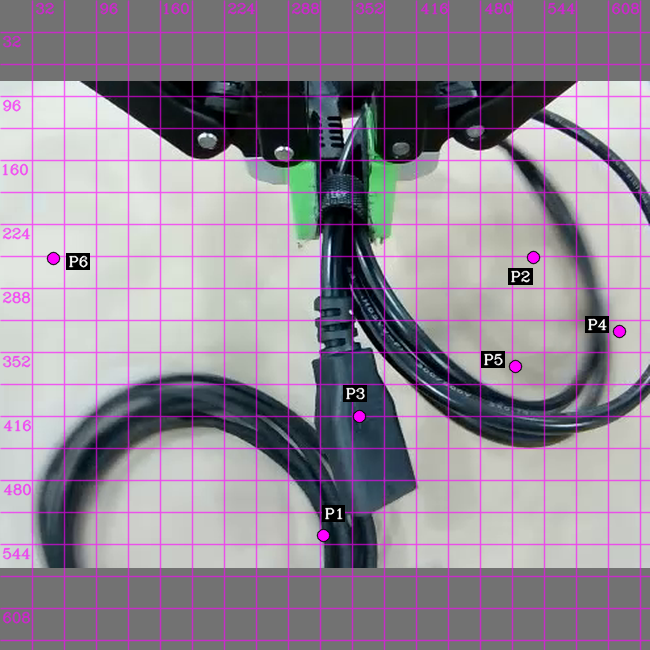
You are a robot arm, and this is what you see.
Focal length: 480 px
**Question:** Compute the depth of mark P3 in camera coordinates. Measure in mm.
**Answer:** 119

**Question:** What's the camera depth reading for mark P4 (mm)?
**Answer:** 207

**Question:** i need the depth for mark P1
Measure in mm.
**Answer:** 177

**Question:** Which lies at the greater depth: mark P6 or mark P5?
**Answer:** mark P6

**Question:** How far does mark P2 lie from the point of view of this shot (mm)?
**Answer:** 223

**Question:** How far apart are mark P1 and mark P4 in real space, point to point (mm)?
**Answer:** 171

